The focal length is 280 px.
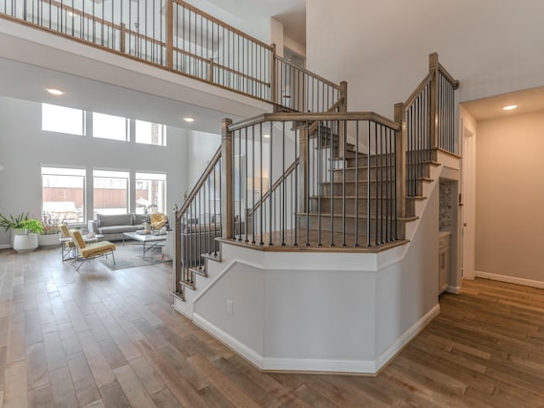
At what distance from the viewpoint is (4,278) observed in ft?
14.3

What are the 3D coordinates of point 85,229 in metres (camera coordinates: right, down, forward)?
(-5.55, 0.76, 8.21)

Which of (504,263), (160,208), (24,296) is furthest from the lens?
(160,208)

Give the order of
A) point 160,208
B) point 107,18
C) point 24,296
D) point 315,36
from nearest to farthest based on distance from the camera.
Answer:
1. point 24,296
2. point 315,36
3. point 107,18
4. point 160,208

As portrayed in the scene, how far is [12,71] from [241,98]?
2843 millimetres

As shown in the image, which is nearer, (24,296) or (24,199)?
(24,296)

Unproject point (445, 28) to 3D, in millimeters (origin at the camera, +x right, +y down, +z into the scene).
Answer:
(2299, -2344, 3808)

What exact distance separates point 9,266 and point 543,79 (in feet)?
27.9

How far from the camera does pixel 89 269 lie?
498 centimetres

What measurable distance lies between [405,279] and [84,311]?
11.2 ft

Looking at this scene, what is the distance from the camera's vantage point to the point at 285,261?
6.82ft

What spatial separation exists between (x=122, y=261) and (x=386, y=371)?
5.23 m

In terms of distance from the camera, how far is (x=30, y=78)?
10.5 feet

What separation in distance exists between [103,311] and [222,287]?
171 cm

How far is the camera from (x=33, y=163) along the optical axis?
7398 millimetres

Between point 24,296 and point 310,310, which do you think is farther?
point 24,296

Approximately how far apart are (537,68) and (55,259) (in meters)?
8.35

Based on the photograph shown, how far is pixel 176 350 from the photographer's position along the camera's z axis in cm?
239

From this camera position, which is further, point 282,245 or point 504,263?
point 504,263

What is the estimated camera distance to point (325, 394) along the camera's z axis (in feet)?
6.17

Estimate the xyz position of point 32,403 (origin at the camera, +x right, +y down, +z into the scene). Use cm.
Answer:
(-152, 127, 175)

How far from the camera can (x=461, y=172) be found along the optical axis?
388cm

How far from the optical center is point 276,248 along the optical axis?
206cm
